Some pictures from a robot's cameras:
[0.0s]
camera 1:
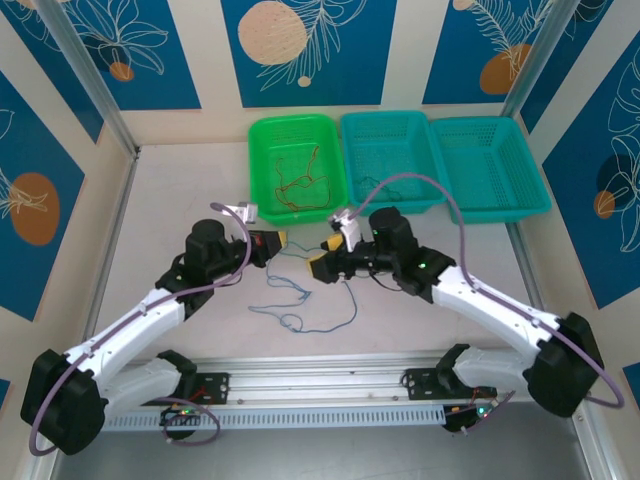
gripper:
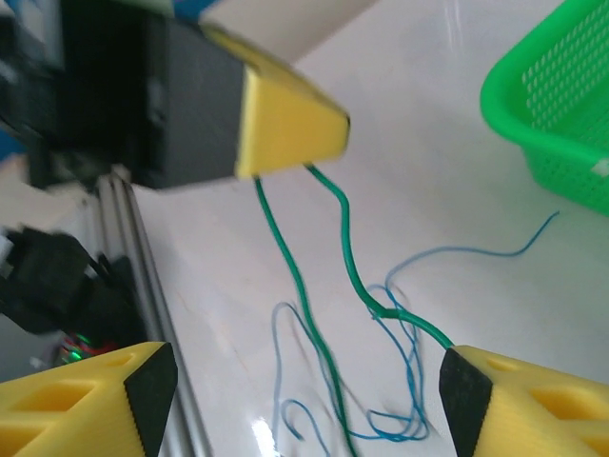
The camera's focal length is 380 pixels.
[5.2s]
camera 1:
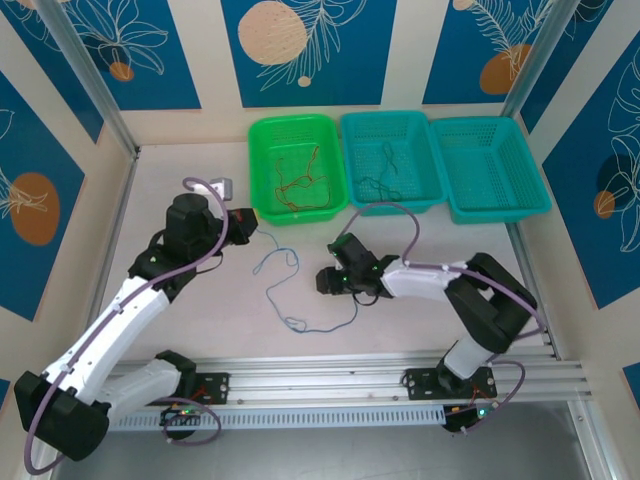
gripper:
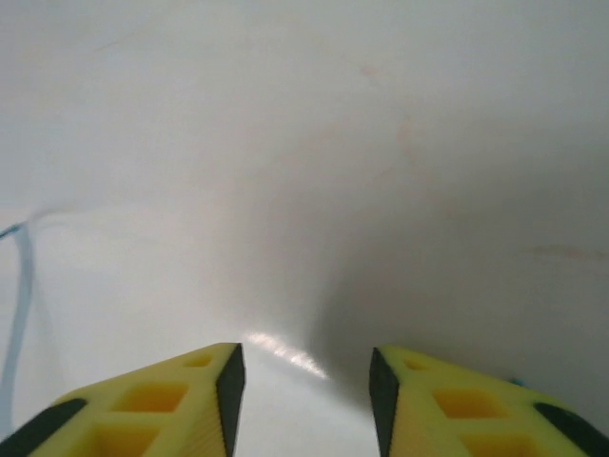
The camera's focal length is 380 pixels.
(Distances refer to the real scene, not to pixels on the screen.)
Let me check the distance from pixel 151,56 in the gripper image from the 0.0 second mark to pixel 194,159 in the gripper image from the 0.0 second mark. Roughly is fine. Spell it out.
four centimetres
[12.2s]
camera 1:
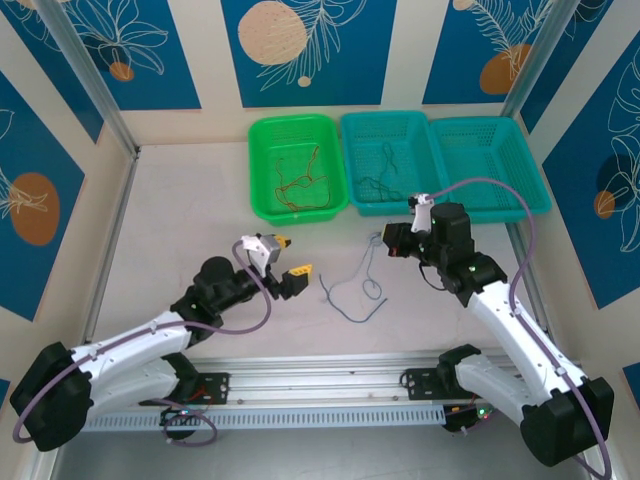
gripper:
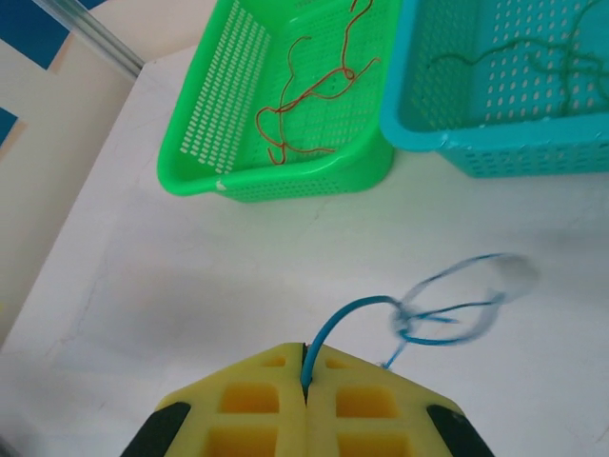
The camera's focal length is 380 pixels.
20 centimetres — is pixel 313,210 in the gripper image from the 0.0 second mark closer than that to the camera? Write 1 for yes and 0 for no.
0
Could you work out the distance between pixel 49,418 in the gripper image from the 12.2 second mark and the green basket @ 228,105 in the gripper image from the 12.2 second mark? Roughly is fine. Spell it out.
forty-six centimetres
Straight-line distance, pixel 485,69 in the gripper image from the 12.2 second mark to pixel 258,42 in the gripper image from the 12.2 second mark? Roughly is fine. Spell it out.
thirty-one centimetres
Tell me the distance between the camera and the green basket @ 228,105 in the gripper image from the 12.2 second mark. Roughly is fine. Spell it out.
forty-seven centimetres
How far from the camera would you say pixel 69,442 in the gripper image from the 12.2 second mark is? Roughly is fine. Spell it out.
forty-four centimetres
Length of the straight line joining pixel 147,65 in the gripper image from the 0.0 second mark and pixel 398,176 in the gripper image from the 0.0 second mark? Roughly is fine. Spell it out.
thirty-one centimetres
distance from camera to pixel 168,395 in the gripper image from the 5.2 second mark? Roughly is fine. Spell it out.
seven centimetres
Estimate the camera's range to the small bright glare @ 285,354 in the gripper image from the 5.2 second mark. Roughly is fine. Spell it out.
twelve centimetres
